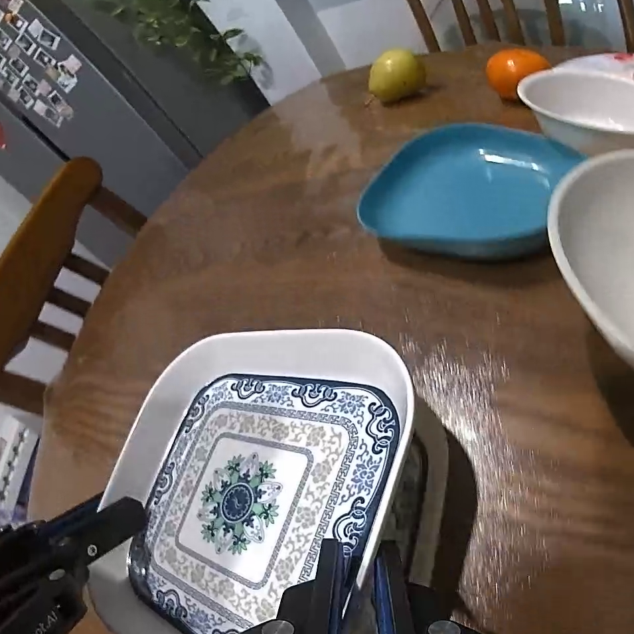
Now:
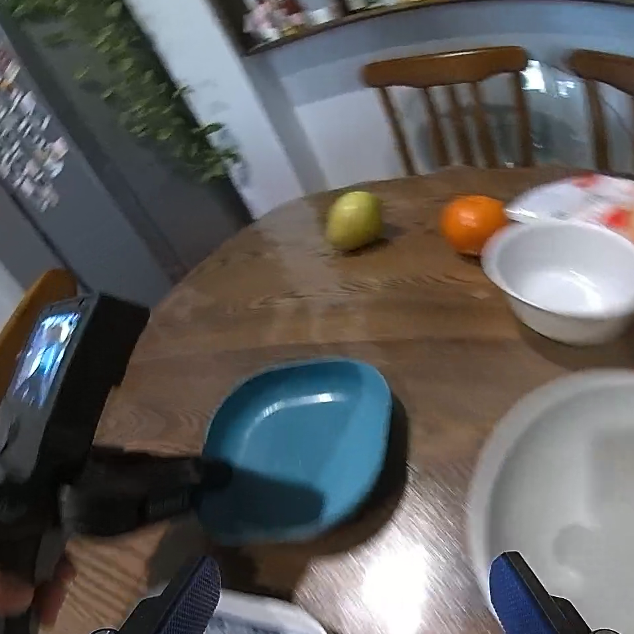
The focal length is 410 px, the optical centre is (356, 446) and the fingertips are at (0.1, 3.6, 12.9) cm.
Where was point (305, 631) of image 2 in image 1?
[371, 381]
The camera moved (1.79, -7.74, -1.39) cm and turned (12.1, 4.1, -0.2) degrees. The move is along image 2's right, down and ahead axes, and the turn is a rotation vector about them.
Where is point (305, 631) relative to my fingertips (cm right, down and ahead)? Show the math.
Same point in image 1: (371, 381)
Lens distortion: too large to triangulate
Depth by eye ≈ 19.9 cm
Right of the camera ≈ -2.7 cm
Down from the camera ≈ 9.7 cm
Offset = (right, down, depth) − fingertips = (-2.7, 9.7, 19.9) − (0.1, 3.6, 12.9) = (-2.8, 6.1, 7.0) cm
Would closing now pinch that exact spot? no
